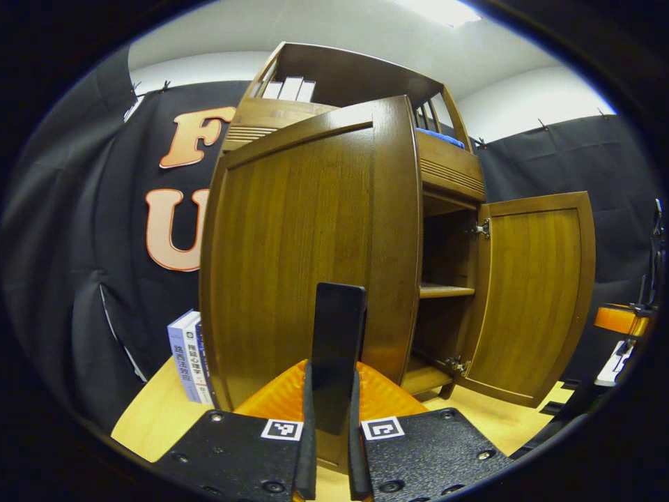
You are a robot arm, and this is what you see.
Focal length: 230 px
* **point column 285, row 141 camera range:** 212 mm
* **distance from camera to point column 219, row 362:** 269 mm
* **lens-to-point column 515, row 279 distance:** 339 mm
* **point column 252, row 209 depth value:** 238 mm
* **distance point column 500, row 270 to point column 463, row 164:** 283 mm
